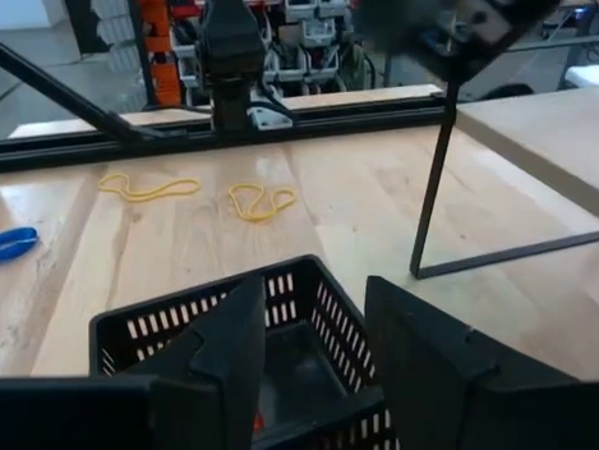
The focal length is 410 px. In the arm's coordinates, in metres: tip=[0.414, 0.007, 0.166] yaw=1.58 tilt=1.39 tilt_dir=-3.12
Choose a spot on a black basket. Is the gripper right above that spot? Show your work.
Black basket: at (310, 278)
Spot straight below the gripper: below the picture
Gap right in the picture ≈ 0.007 m
Gap up in the picture ≈ 0.147 m
Picture right, in the arm's axes = (cos(yaw), sin(yaw)) = (cos(1.58), sin(1.58)) = (-0.009, 1.000)
Picture up, in the arm's axes = (-sin(yaw), cos(yaw)) = (-1.000, -0.009)
Move = gap right × picture right + gap up × picture up = 0.007 × (-0.009, 1.000) + 0.147 × (-1.000, -0.009) = (-0.147, 0.006) m
Target = tip + move = (0.414, 0.007) + (-0.147, 0.006) = (0.267, 0.013) m
Length of the move = √((-0.147)² + 0.006²) = 0.147 m
Lined up (within 0.02 m)? 0.147 ≥ 0.02, so no
